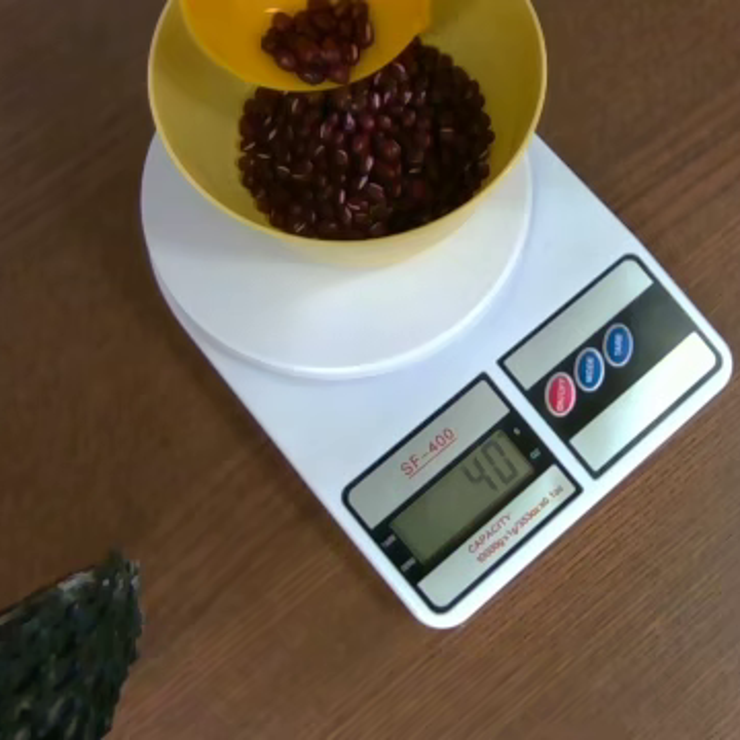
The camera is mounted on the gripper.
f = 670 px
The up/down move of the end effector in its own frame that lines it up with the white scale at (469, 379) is 4 cm down.
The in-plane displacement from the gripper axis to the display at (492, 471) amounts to 1 cm to the right and 6 cm down.
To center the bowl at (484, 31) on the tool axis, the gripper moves 1 cm to the right and 8 cm up.
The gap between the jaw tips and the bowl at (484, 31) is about 20 cm.
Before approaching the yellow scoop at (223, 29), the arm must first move 7 cm to the left and 8 cm up.
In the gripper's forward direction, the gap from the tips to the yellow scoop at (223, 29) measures 15 cm.
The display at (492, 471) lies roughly 14 cm from the fingertips.
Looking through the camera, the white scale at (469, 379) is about 24 cm away.
